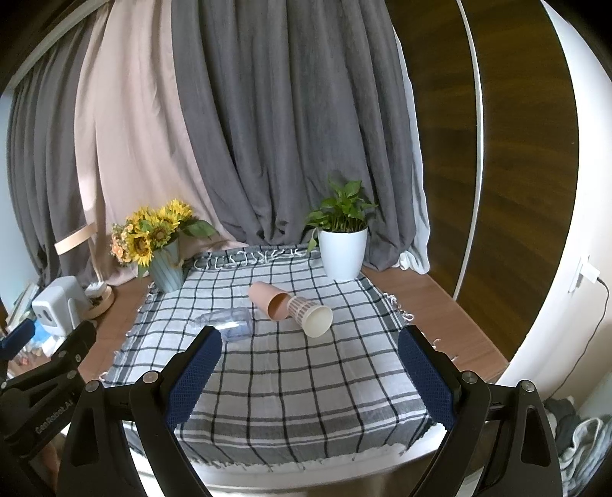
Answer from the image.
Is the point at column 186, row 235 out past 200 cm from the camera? No
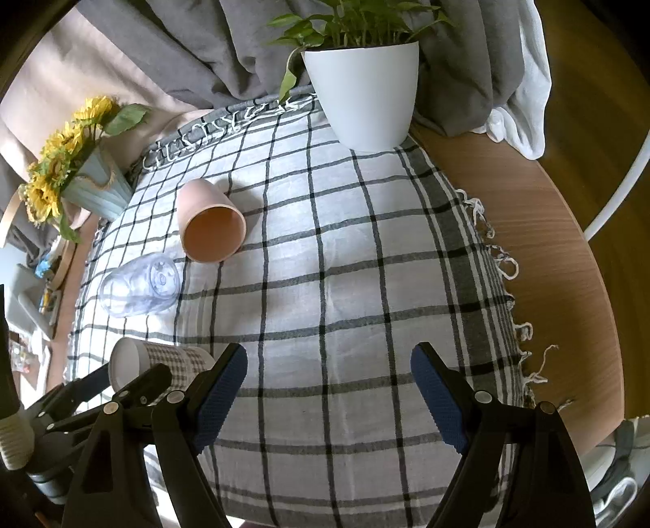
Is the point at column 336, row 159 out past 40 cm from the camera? No
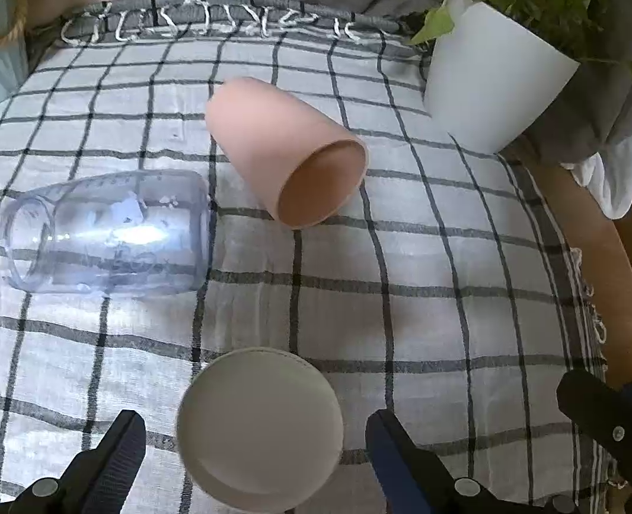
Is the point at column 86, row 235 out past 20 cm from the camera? No
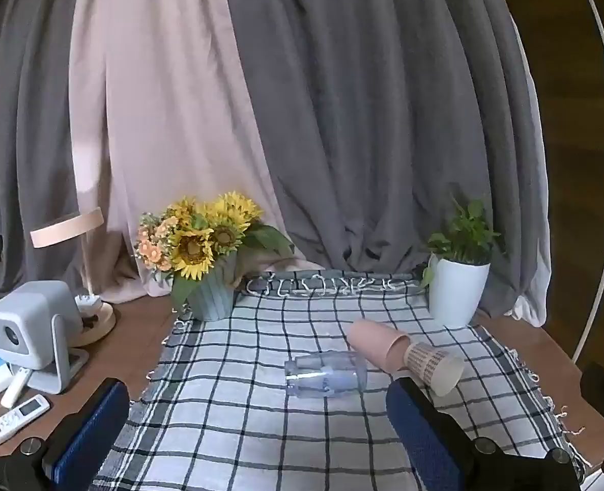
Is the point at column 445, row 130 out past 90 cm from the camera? No
